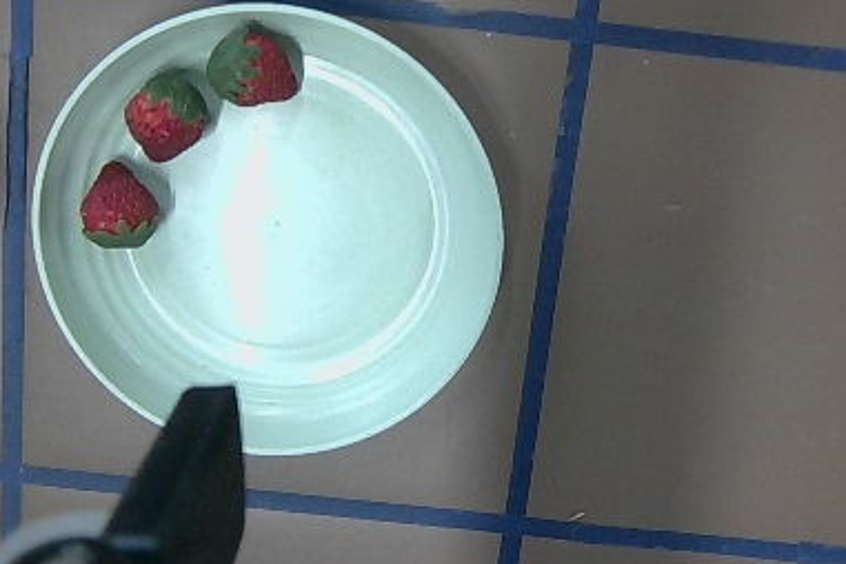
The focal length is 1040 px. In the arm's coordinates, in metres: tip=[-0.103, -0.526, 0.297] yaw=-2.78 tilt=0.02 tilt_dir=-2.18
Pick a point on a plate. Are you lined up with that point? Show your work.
Plate: at (349, 269)
Going straight down, the gripper lands at: (506, 115)
Error right in the image ≈ -0.069 m
Error up in the image ≈ -0.067 m
Image right, in the arm's axes = (cos(yaw), sin(yaw)) = (cos(-2.78), sin(-2.78)) = (-0.935, -0.354)
Image up, in the arm's axes = (-sin(yaw), cos(yaw)) = (0.354, -0.935)
Move = error right * image right + error up * image up = -0.069 * (-0.935, -0.354) + (-0.067) * (0.354, -0.935) = (0.041, 0.087) m
Goal = tip + move = (-0.103, -0.526) + (0.041, 0.087) = (-0.062, -0.439) m
Length of the move = sqrt(0.041^2 + 0.087^2) = 0.096 m
Lined up (within 0.02 m)? 0.096 >= 0.02, so no
